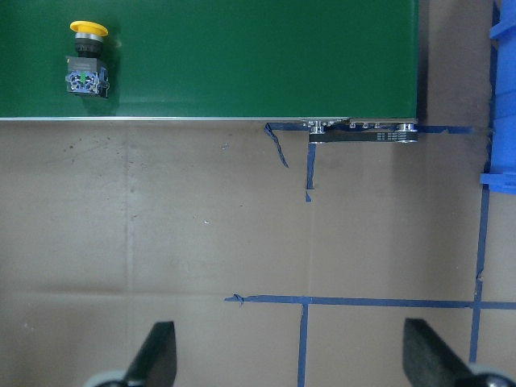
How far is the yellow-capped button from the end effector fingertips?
41.3cm

